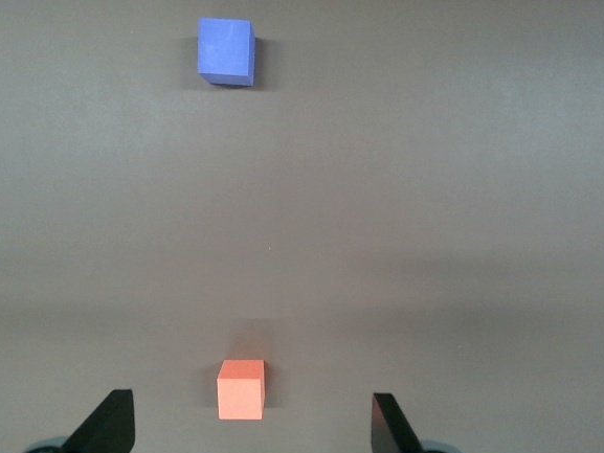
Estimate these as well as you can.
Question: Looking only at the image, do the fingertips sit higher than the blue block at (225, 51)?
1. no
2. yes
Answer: 1

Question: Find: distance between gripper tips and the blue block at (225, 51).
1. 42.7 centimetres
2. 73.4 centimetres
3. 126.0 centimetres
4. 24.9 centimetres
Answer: 1

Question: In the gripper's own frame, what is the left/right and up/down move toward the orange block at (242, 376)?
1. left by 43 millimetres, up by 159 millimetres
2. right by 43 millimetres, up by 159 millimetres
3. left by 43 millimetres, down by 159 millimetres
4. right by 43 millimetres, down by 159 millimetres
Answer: 3

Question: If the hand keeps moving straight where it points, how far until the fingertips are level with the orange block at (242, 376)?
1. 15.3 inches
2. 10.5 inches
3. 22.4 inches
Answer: 1

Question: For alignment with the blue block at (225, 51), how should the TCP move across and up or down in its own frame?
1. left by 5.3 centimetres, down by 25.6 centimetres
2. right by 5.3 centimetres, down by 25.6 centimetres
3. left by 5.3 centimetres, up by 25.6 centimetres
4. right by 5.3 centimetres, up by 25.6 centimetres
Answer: 3

